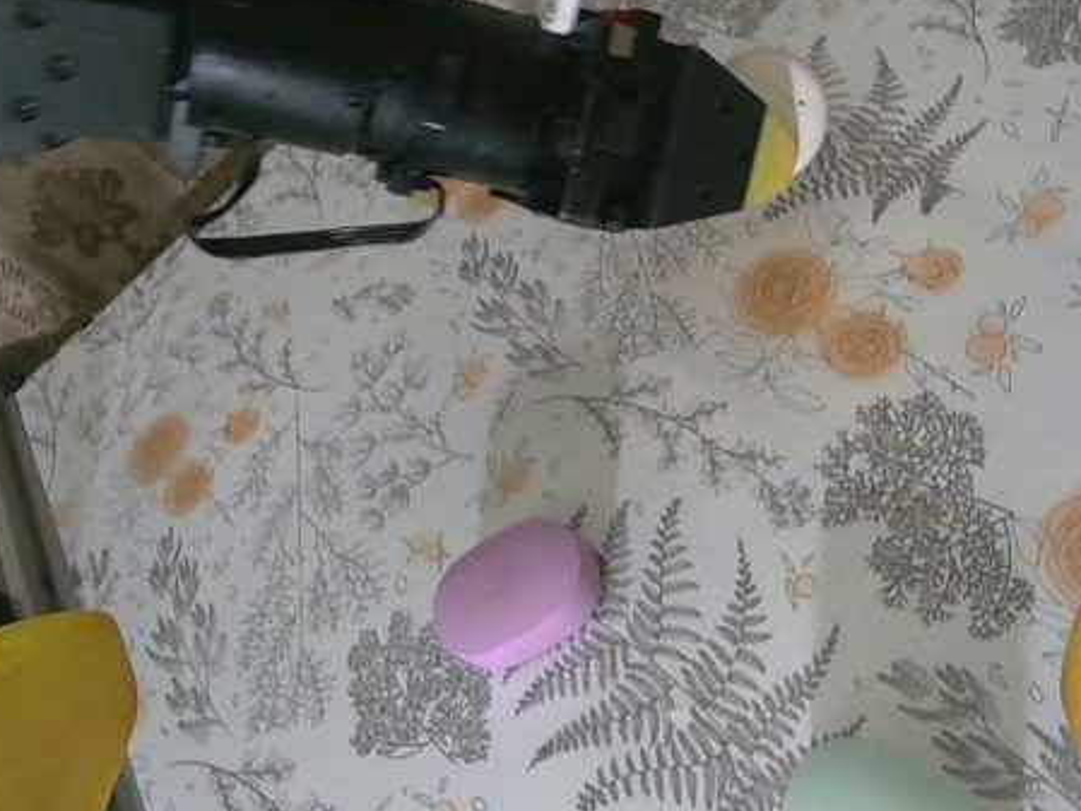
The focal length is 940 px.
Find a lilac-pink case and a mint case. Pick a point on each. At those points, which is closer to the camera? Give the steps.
Lilac-pink case: at (518, 593), depth ≈ 31.9 cm
Mint case: at (892, 807), depth ≈ 24.1 cm
Depths: 24.1 < 31.9
Closer: mint case
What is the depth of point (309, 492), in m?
0.42
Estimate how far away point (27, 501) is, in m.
0.51
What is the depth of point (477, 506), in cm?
37.8
